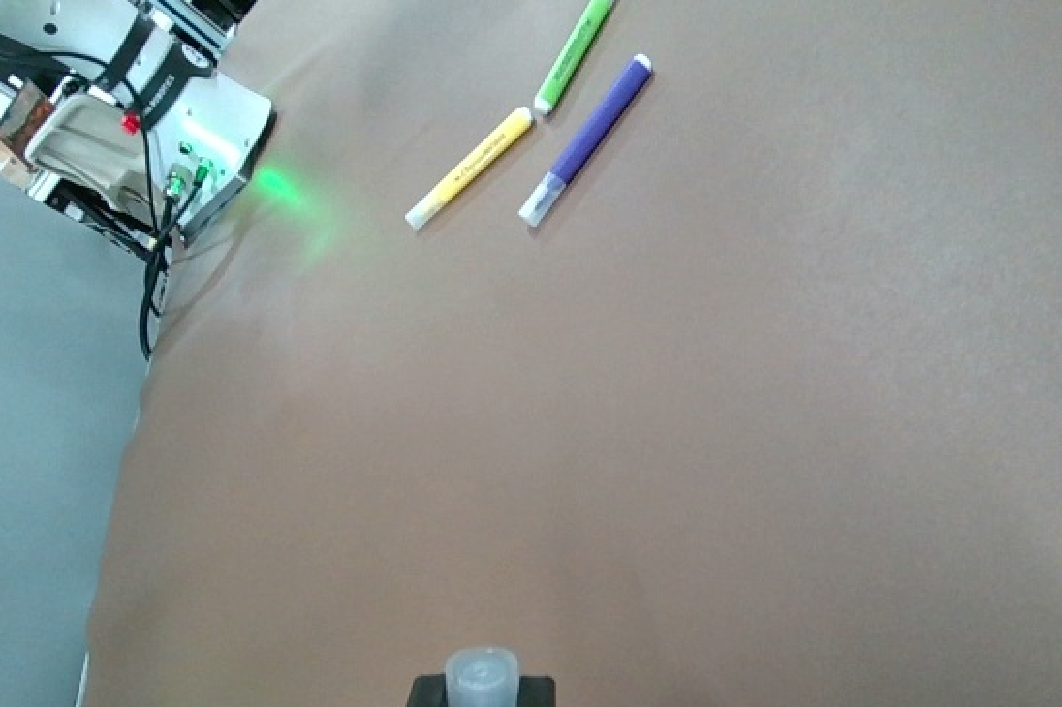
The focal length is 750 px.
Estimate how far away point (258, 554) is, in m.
0.588
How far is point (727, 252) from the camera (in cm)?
39.8
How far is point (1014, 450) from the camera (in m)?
0.268
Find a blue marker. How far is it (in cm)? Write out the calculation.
Pixel: (626, 88)
Edge pixels: (525, 222), (648, 59)
Size in the image = √((648 − 525)² + (222 − 59)²) = 204 px
Physical size ≈ 13.4 cm
Depth = focal length × physical size ÷ size in the image = 750 × 13.4 ÷ 204 = 49.3 cm
